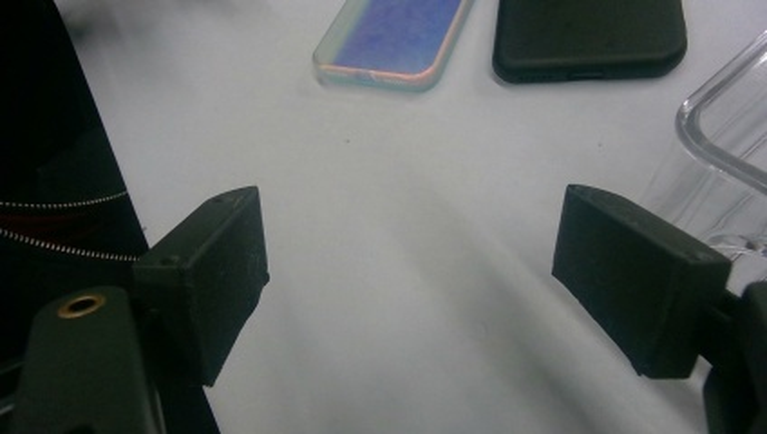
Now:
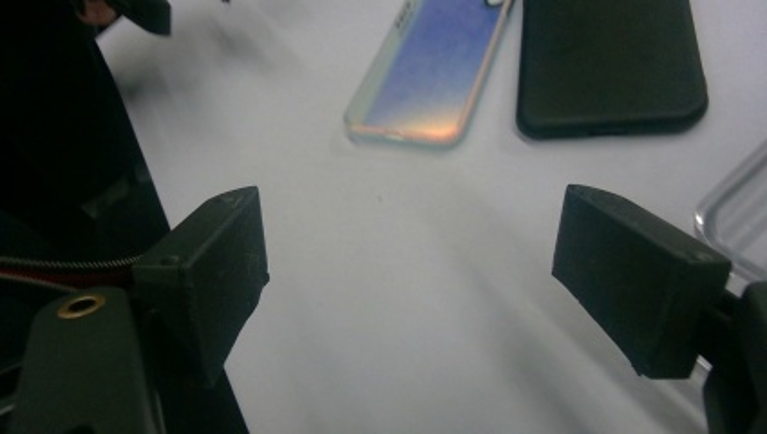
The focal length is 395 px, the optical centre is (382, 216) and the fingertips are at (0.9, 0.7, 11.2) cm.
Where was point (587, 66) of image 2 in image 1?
[566, 7]
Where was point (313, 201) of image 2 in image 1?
[278, 145]
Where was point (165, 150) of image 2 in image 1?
[115, 95]
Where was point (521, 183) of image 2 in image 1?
[496, 126]
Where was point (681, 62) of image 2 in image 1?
[661, 5]
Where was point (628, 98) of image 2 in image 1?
[607, 40]
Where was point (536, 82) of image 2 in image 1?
[514, 22]
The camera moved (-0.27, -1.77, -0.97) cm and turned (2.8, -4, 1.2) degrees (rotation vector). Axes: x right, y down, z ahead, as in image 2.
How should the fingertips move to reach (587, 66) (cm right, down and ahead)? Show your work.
Match in image 1: (566, 7)
Lens distortion: small
Corrected for the turn = (566, 7) rotated by (-2.8, 4, -1.2) degrees = (591, 20)
Disparity in y = 20 - 66 = -46 px
Pixels from centre = 20 - 216 = -196 px
Depth = (focal length * move down - pixels from centre * move ahead) / disparity = (395 * (-1.77) - (-196) * (-0.97)) / (-46) = (-699.15 - 190.12) / (-46) = -889.27 / (-46) = 19.3 cm
Right of the camera = (x - centre x) * depth / focal length = (587 - 382) * 19.3 / 395 = 10.0 cm
Down from the camera = (y - centre y) * depth / focal length = (66 - 216) * 19.3 / 395 = -7.3 cm
Offset = (right, down, depth) - fingertips = (10.0, -7.3, 19.3) - (0.9, 0.7, 11.2) = (9.1, -8.0, 8.1) cm
Between the fingers? no
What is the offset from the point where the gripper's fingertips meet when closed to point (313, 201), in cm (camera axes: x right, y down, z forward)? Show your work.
Match in image 1: (278, 145)
Lens distortion: small
Corrected for the turn = (278, 145) rotated by (-2.8, 4, -1.2) degrees = (306, 168)
Disparity in y = 168 - 201 = -33 px
Pixels from centre = 168 - 216 = -48 px
Depth = (focal length * move down - pixels from centre * move ahead) / disparity = (395 * (-1.77) - (-48) * (-0.97)) / (-33) = (-699.15 - 46.56) / (-33) = -745.71 / (-33) = 22.6 cm
Right of the camera = (x - centre x) * depth / focal length = (313 - 382) * 22.6 / 395 = -3.9 cm
Down from the camera = (y - centre y) * depth / focal length = (201 - 216) * 22.6 / 395 = -0.9 cm
Offset = (right, down, depth) - fingertips = (-3.9, -0.9, 22.6) - (0.9, 0.7, 11.2) = (-4.8, -1.6, 11.4) cm
Between the fingers? no
